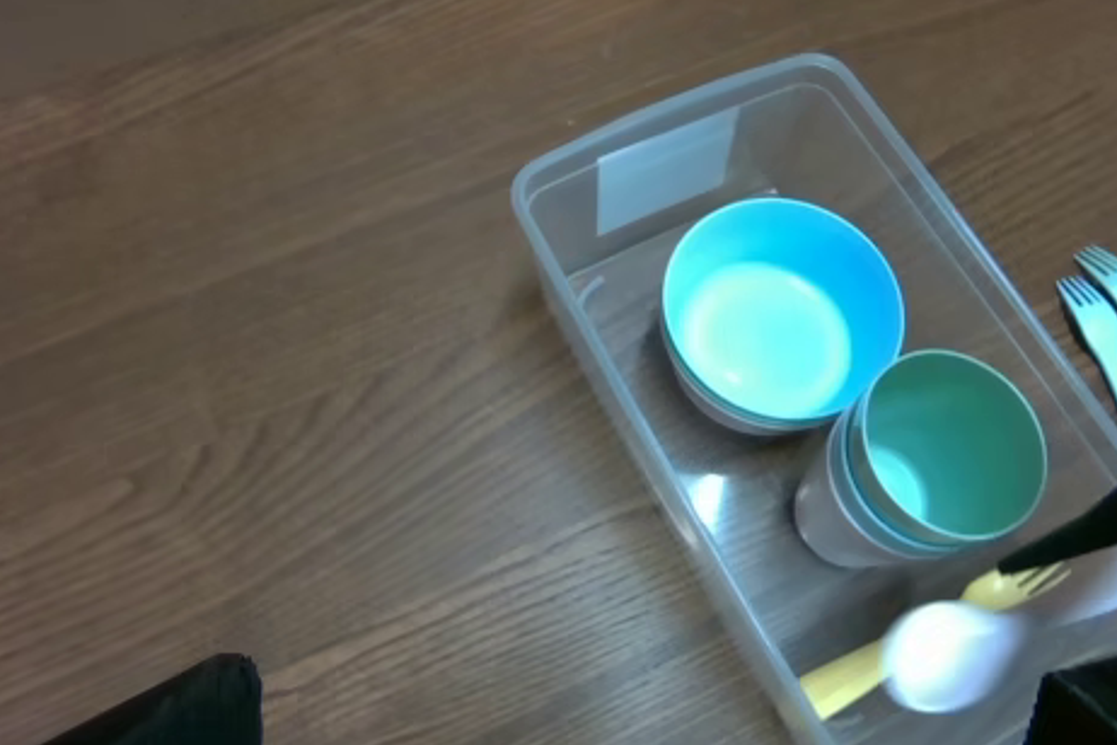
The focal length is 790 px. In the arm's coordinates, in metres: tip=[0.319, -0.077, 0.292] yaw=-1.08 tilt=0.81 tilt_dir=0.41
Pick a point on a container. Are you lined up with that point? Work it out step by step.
Container: pixel (777, 129)
Where the gripper would land if lowered straight down: (587, 699)
Gap right in the image ~ 0.090 m
Gap up in the image ~ 0.290 m
Image right, in the arm's axes = (cos(yaw), sin(yaw)) = (cos(-1.08), sin(-1.08)) = (0.471, -0.882)
Image up, in the arm's axes = (-sin(yaw), cos(yaw)) = (0.882, 0.471)
Move = gap right * image right + gap up * image up = 0.090 * (0.471, -0.882) + 0.290 * (0.882, 0.471) = (0.298, 0.057) m
Target = tip + move = (0.319, -0.077) + (0.298, 0.057) = (0.617, -0.020) m
Length of the move = sqrt(0.298**2 + 0.057**2) = 0.303 m
Lined up (within 0.02 m)? 0.303 >= 0.02, so no
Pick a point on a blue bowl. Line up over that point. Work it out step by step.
Blue bowl: pixel (782, 296)
Where the gripper would land if lowered straight down: (587, 699)
Gap right in the image ~ 0.100 m
Gap up in the image ~ 0.212 m
Image right, in the arm's axes = (cos(yaw), sin(yaw)) = (cos(-1.08), sin(-1.08)) = (0.471, -0.882)
Image up, in the arm's axes = (-sin(yaw), cos(yaw)) = (0.882, 0.471)
Move = gap right * image right + gap up * image up = 0.100 * (0.471, -0.882) + 0.212 * (0.882, 0.471) = (0.234, 0.012) m
Target = tip + move = (0.319, -0.077) + (0.234, 0.012) = (0.553, -0.065) m
Length of the move = sqrt(0.234**2 + 0.012**2) = 0.234 m
Lined up before moving (within 0.02 m)? 0.234 >= 0.02, so no
